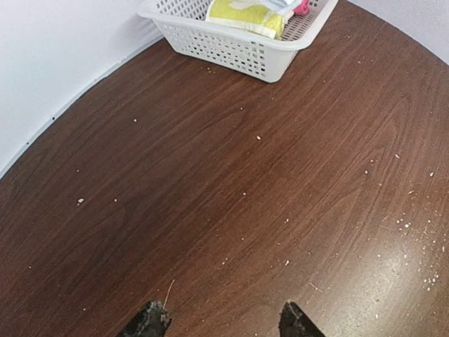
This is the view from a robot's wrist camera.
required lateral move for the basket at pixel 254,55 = right
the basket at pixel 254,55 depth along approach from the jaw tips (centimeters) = 28
